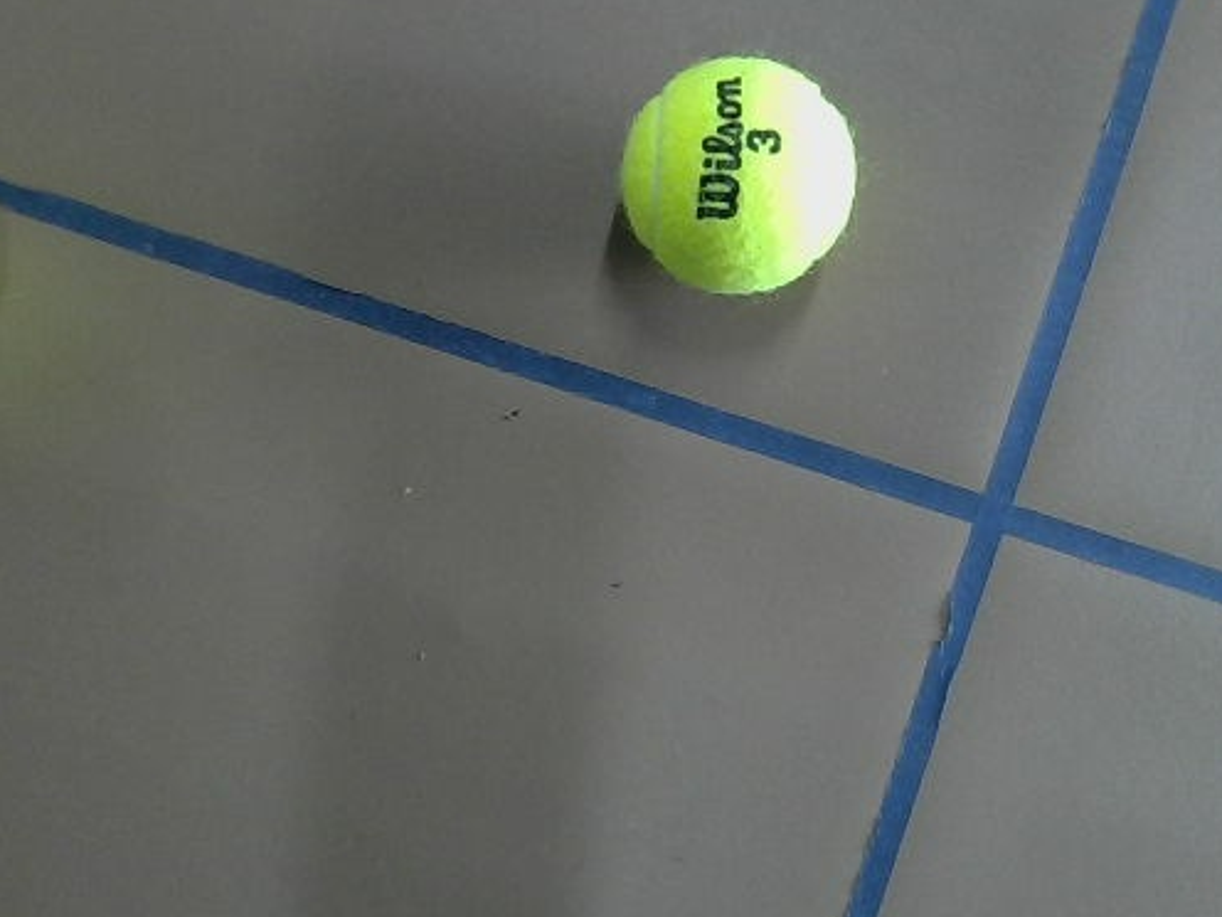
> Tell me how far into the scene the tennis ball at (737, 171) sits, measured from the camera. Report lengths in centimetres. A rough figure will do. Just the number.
31
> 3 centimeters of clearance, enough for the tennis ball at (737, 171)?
No.
